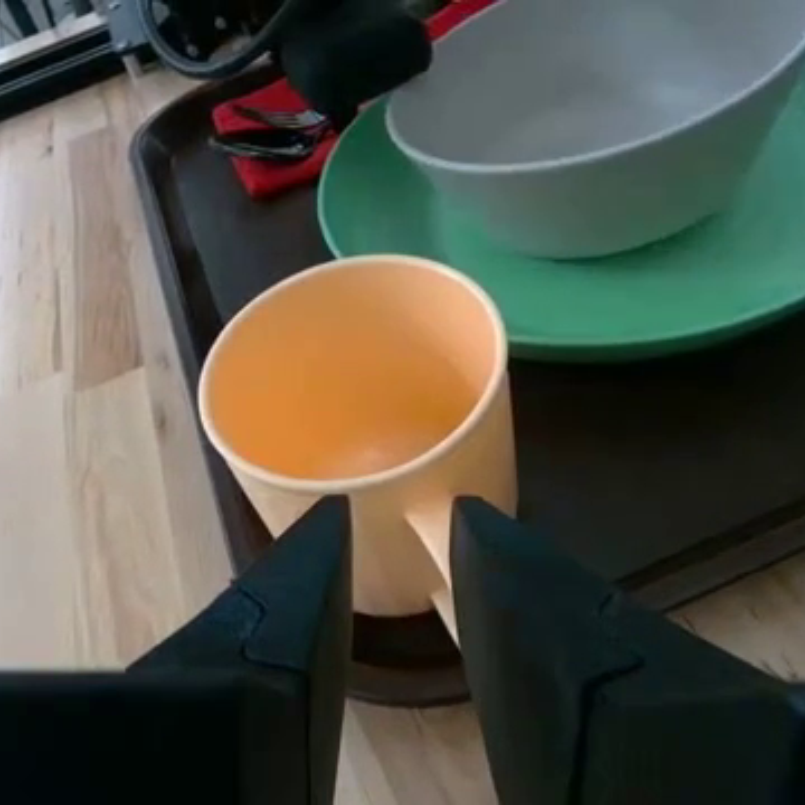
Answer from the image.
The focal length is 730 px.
Input: Given the wrist camera frame, should the end effector be moved up or down to point directly at the white bowl near (580, 124)?
1: up
2: down
Output: 1
Input: In gripper-forward terms, how far away is the tan cup near (356, 361) from the tips?
1: 238 millimetres
2: 142 millimetres
Output: 2
Input: How far sideways must you move the gripper to be aligned with the white bowl near (580, 124)?
1: 112 millimetres left
2: 112 millimetres right
Output: 2
Input: How far must the arm move sideways so the gripper is aligned with the tan cup near (356, 361)?
Output: 7 millimetres left
Input: Quick check: fingertips to the white bowl near (580, 124), along the approach axis, how far?
1: 310 millimetres
2: 154 millimetres
Output: 1
